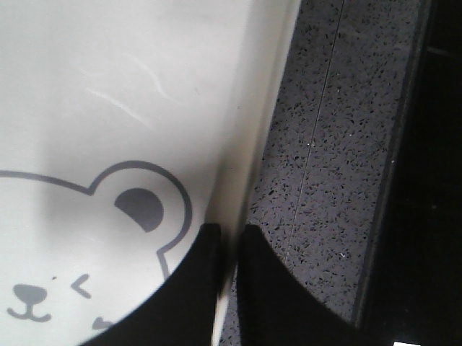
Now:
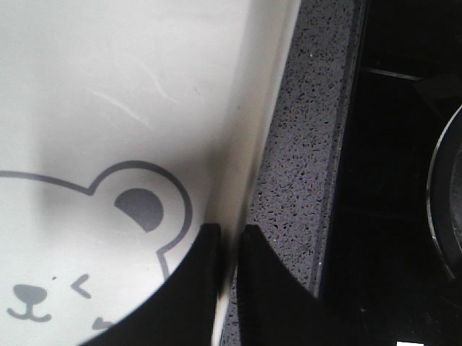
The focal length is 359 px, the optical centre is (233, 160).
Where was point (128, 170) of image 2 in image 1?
moved
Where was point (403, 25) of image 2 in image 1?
out of view
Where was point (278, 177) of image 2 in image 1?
[357, 73]
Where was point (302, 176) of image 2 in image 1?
[381, 74]
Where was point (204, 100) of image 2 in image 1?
moved
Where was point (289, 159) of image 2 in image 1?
[369, 56]
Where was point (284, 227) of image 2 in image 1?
[360, 123]
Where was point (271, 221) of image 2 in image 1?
[348, 116]
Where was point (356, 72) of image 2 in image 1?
out of view
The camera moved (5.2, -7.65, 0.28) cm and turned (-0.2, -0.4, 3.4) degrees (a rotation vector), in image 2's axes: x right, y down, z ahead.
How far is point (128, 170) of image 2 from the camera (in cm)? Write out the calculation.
In image 1: it moved, so can't triangulate
Depth: about 12.8 cm
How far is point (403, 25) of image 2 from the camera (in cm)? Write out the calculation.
In image 1: out of view, so can't triangulate
Depth: about 24.4 cm
